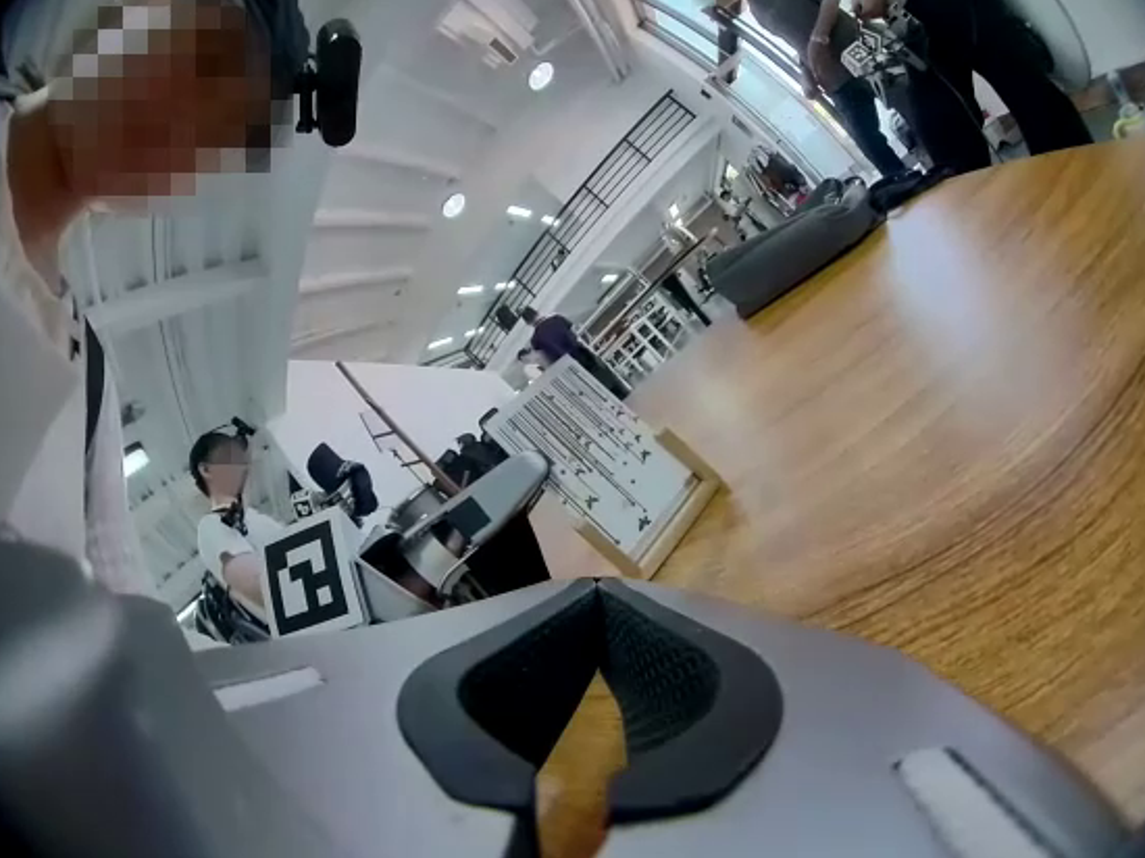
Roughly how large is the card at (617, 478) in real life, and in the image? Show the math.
Actual span ≈ 14.5 cm
Edges: (526, 390), (668, 527)
Span in the image = √((668 - 526)² + (527 - 390)²) = 197 px
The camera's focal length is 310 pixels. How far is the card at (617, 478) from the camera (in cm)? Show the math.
Distance from the camera = focal length × actual span / span in the image = 310 × 14.5 / 197 = 22.8 cm
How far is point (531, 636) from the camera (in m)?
0.07
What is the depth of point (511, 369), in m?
6.09
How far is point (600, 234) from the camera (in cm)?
539.8
